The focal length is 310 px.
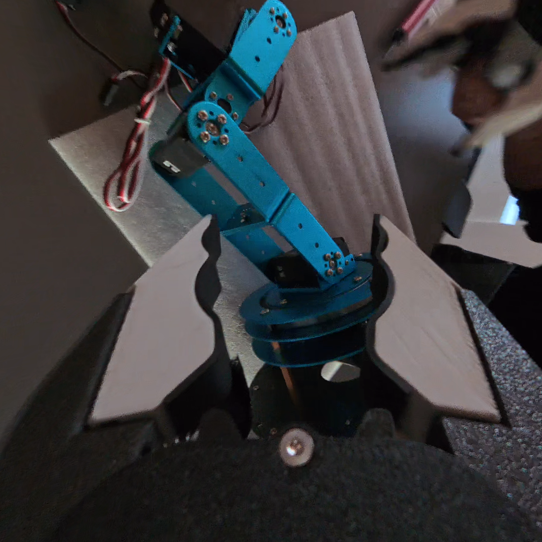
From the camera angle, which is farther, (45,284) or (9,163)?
(45,284)

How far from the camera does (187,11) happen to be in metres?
0.159

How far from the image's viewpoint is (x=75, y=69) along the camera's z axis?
178 mm

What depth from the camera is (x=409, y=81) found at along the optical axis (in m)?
0.342

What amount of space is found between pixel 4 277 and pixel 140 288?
13.6 centimetres

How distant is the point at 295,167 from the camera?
0.269 meters

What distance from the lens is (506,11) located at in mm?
185

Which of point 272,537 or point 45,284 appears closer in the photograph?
point 272,537

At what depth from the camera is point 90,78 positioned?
0.183 meters

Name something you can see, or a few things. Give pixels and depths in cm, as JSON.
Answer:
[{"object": "blue metal robot arm kit", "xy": [250, 172], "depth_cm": 15.9}, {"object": "white foam sheet", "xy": [331, 115], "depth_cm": 28.0}]

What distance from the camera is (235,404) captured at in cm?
25.2

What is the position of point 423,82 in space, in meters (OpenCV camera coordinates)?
(0.195, -0.238, 0.357)

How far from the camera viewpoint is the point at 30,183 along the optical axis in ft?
0.590

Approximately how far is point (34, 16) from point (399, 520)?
24.9cm

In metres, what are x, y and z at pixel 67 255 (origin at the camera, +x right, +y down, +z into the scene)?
(-0.117, -0.011, 0.197)

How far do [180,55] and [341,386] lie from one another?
23.1 cm

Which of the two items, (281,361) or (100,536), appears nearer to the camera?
(100,536)

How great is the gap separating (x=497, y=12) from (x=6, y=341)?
1.209ft
